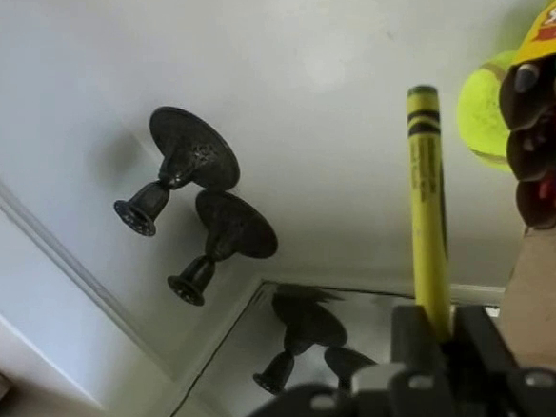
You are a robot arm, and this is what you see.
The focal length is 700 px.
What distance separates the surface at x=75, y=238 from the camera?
Looks like 606 millimetres.

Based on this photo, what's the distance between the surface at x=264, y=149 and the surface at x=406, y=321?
Straight line: 424 millimetres.

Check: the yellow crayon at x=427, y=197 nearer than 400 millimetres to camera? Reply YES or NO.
YES

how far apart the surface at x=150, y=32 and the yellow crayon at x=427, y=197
Roughly 411 millimetres in a straight line.

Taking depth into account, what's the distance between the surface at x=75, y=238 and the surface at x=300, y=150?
Somewhere around 211 millimetres.

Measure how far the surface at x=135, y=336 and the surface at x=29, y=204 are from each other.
Looks like 149 millimetres.

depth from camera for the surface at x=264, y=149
Maybe 573 millimetres.

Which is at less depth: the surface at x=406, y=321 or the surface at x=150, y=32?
It looks like the surface at x=406, y=321 is nearer.

